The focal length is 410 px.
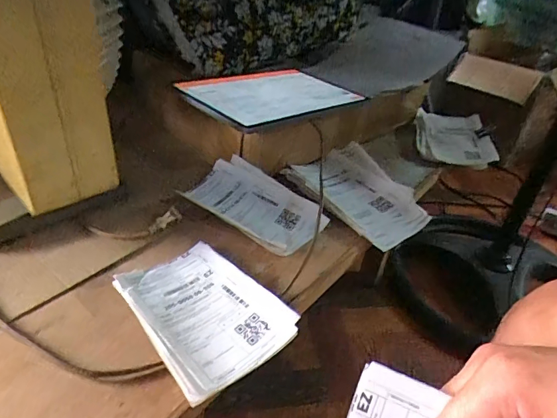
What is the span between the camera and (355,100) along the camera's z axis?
60.2cm

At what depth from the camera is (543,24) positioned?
2221 millimetres

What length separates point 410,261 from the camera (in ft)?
3.172

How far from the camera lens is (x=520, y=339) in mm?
330

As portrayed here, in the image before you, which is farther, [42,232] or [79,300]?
[42,232]

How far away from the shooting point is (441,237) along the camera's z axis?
1066 mm

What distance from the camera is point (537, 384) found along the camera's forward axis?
0.186 meters

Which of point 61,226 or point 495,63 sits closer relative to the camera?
point 61,226

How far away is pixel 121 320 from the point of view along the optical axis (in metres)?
0.368

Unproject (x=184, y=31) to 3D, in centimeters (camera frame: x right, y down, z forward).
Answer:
(-14.0, -26.5, 61.1)

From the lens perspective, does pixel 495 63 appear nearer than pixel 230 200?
No

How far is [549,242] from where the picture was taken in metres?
1.112

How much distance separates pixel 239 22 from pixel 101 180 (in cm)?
36.6

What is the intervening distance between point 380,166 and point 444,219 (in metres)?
0.648

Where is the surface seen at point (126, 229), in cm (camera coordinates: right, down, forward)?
(-17.0, 2.3, 45.7)

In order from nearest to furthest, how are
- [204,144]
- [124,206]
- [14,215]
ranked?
[14,215], [124,206], [204,144]

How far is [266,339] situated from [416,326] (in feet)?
2.046

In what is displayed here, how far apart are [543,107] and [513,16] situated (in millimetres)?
812

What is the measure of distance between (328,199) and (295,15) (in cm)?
40.3

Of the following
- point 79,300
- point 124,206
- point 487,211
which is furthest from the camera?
point 487,211

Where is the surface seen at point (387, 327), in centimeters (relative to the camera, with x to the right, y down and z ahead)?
(23.0, 24.9, 86.1)

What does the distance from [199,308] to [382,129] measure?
0.495 metres

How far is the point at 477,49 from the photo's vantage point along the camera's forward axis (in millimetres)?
1594
